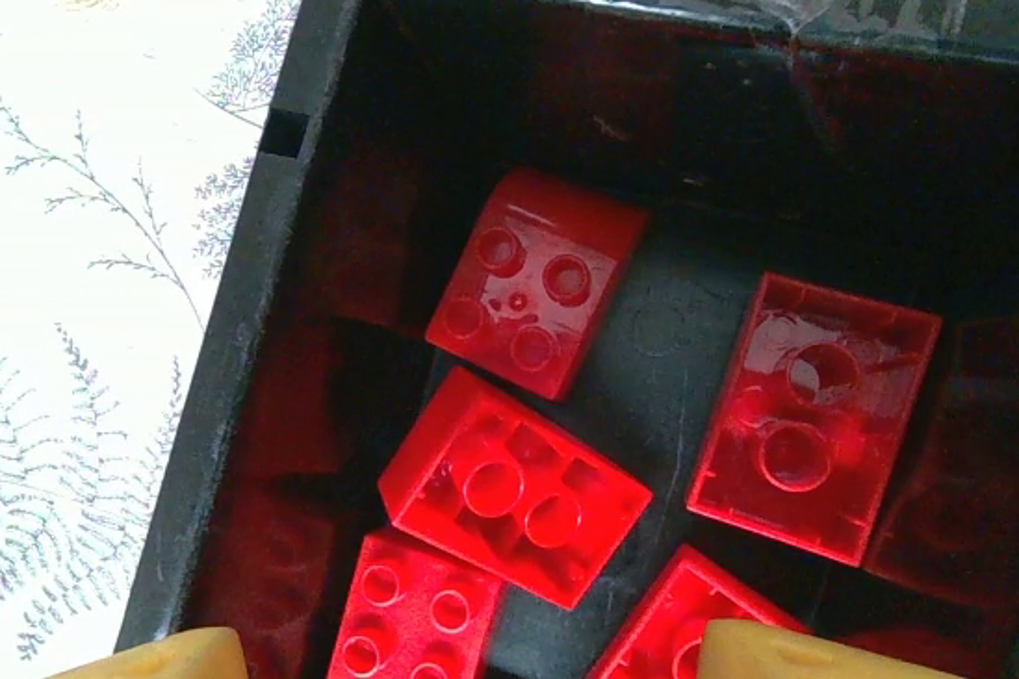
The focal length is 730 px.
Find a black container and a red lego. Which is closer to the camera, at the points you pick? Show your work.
Black container: at (836, 130), depth ~ 10.8 cm
Red lego: at (489, 483), depth ~ 14.8 cm
Depths: 10.8 < 14.8
Closer: black container
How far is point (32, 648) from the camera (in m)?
0.21
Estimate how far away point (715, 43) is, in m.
0.09
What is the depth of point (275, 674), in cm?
14.3
